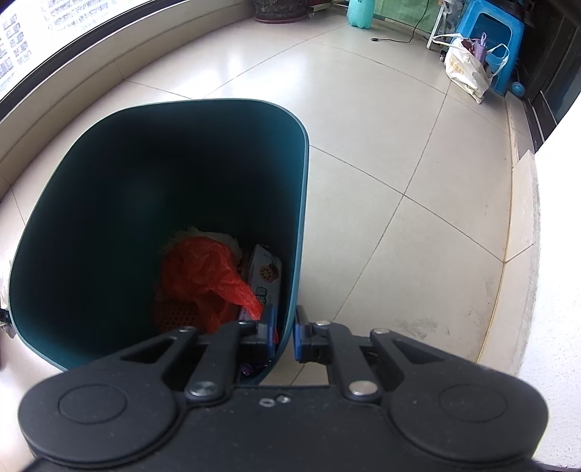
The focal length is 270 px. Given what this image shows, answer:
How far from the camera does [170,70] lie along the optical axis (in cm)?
74.8

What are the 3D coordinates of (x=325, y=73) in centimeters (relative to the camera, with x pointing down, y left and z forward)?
(-56.8, -12.3, 72.7)

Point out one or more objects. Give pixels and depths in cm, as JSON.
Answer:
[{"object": "teal bin", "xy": [232, 105], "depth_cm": 18.1}]

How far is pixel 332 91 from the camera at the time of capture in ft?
2.22

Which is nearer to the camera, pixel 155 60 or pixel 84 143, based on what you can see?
pixel 84 143

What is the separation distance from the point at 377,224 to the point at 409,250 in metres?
0.08

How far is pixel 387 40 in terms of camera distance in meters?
0.95

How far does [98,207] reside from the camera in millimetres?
208

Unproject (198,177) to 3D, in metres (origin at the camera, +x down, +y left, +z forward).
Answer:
(-0.074, 0.088, 0.257)

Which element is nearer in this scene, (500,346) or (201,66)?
(500,346)

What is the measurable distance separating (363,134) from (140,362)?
25.95 inches

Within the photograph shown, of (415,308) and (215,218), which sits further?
(415,308)

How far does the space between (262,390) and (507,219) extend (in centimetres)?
73.0

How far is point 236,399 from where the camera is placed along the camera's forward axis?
0.06 meters

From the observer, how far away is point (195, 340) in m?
0.09

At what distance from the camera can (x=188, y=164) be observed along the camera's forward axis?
23.9cm

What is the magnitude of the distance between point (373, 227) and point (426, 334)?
0.22 meters

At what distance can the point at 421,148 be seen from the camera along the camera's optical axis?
0.59m
